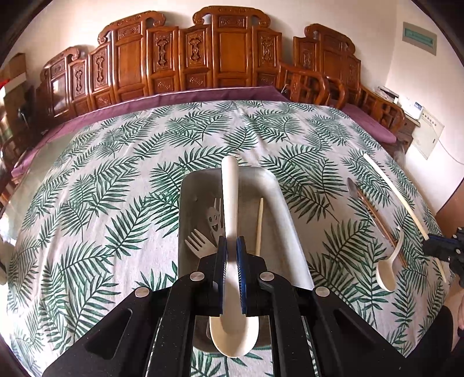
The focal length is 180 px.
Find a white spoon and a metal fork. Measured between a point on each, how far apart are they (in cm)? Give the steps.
White spoon: at (234, 331), depth ≈ 9.1 cm
Metal fork: at (200, 245), depth ≈ 20.5 cm
Offset across the image ≈ 4.9 cm
Depth offset = 20.5 − 9.1 = 11.4 cm
Straight-line distance = √(offset across the image² + depth offset²) = √(4.9² + 11.4²) = 12.4 cm
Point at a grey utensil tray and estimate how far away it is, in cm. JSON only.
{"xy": [282, 254], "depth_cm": 21.3}
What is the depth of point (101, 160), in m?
0.332
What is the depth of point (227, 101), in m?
0.540
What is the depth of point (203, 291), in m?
0.074
